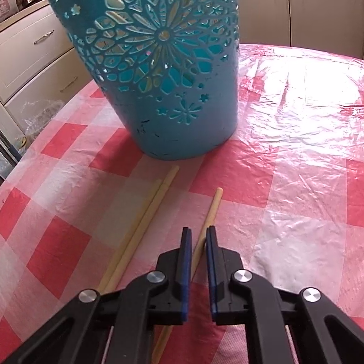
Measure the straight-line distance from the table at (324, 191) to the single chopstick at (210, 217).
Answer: approx. 79 millimetres
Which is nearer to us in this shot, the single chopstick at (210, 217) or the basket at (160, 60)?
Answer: the basket
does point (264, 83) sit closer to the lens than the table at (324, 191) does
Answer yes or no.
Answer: no
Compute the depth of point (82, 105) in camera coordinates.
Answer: approx. 288 millimetres
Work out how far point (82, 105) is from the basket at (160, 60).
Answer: approx. 233 millimetres
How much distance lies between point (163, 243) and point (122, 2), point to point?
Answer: approx. 138 millimetres
